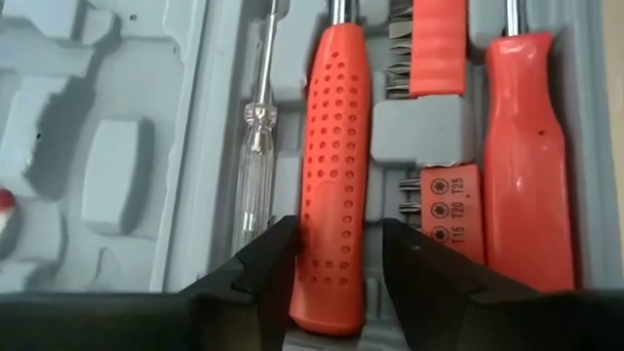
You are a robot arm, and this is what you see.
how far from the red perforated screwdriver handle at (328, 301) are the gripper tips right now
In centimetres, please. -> 2.4cm
